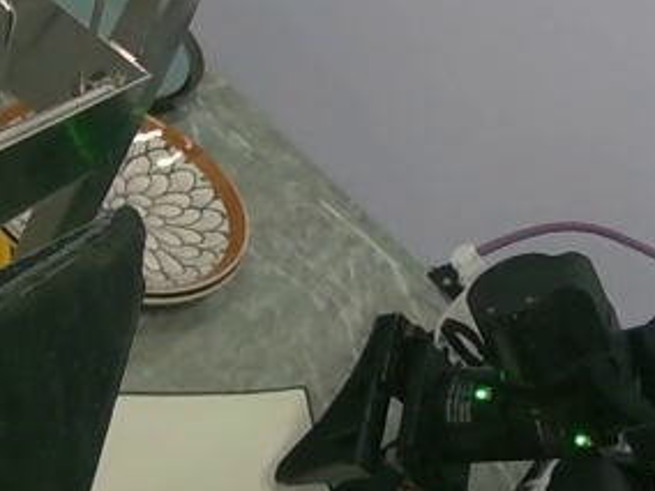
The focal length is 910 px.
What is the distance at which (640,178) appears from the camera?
79.2 centimetres

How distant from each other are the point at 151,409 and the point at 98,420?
499 mm

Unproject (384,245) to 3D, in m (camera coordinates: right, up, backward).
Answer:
(0.057, 0.001, -0.901)

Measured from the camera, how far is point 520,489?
740 millimetres

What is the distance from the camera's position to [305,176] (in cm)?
91.7

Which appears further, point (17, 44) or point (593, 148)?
point (593, 148)

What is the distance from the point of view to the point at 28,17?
22.3 cm

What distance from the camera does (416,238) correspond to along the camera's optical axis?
36.92 inches

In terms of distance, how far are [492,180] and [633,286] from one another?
16.7cm

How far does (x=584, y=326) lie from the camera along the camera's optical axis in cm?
48.3

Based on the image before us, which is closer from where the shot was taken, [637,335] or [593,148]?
[637,335]

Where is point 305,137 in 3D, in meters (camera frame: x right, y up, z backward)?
(-0.022, 0.118, -0.977)

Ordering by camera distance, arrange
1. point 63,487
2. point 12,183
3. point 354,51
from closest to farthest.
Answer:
point 63,487
point 12,183
point 354,51

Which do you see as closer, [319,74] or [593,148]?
[593,148]

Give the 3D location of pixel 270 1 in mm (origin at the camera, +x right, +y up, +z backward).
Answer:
(-60, 260, -952)

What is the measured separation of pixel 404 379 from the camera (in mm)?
570

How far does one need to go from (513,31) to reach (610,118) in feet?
0.400

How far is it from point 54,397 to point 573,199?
2.489 ft

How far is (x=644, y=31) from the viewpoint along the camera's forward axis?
0.748m

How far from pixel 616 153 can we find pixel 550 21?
0.135 metres

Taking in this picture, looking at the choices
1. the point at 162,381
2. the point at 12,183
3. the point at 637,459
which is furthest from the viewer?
the point at 162,381

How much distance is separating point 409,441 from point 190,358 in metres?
0.196

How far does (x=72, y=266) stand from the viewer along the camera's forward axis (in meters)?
0.129
